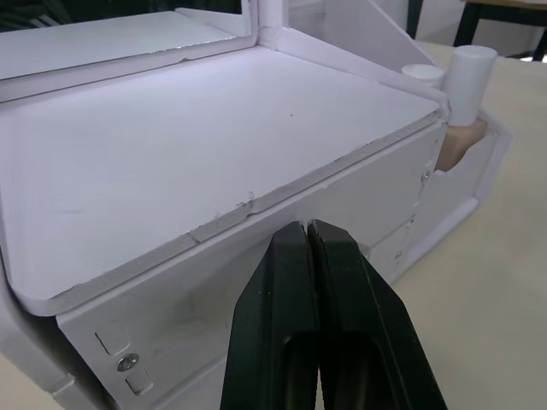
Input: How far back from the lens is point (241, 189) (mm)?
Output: 91
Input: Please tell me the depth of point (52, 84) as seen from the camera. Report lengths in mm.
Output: 156
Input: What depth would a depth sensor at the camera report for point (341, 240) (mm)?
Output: 83
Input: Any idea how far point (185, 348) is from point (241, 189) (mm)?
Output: 49
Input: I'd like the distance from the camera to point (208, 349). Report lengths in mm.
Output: 103
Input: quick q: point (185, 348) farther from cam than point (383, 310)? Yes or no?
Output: yes
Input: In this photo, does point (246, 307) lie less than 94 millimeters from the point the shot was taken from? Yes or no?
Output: yes
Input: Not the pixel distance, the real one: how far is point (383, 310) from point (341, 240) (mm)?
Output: 23
